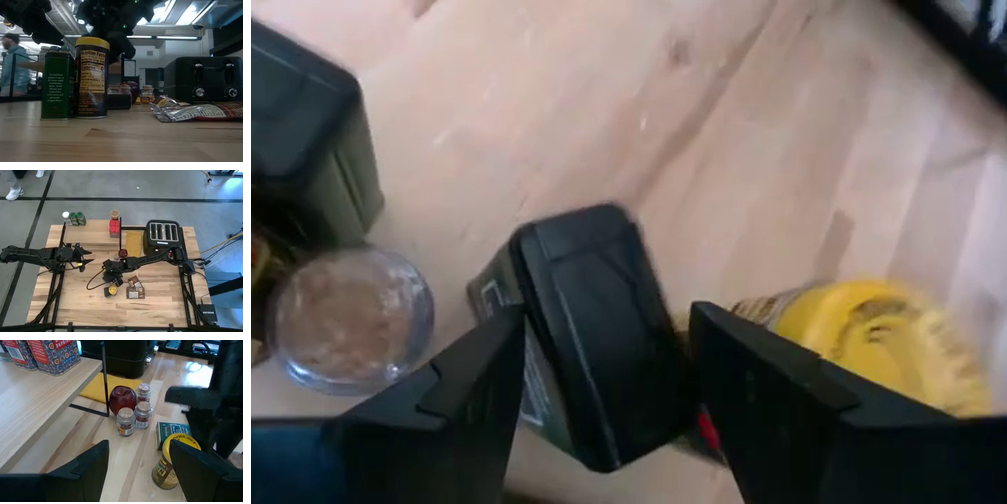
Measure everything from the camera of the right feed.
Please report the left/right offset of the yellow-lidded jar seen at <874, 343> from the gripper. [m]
Right: 0.050 m

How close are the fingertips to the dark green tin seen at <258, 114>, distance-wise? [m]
0.085 m

